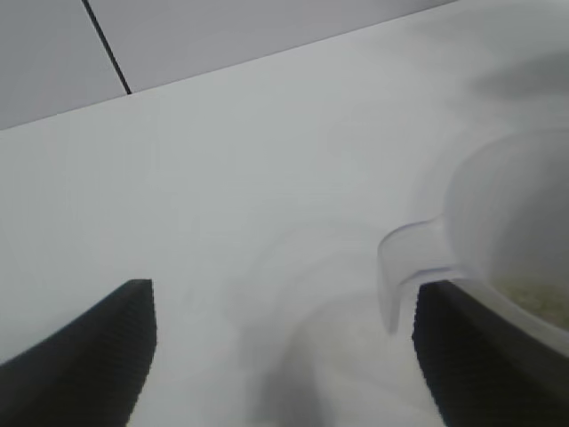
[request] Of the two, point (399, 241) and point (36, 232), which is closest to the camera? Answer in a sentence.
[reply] Point (399, 241) is the nearer one.
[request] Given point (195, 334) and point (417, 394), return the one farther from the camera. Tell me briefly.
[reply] Point (195, 334).
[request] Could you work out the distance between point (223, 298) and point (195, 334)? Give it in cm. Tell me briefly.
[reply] Looks like 2.0 cm.
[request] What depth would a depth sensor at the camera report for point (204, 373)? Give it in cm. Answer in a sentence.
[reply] The camera is 18.0 cm from point (204, 373).
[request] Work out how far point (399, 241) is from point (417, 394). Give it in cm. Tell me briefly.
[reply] Best guess: 7.1 cm.
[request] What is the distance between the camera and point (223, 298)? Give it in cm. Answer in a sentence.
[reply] Its depth is about 20.5 cm.
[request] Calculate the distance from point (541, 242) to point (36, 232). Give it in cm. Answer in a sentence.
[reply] They're about 25.5 cm apart.
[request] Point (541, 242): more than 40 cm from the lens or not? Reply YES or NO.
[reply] NO.
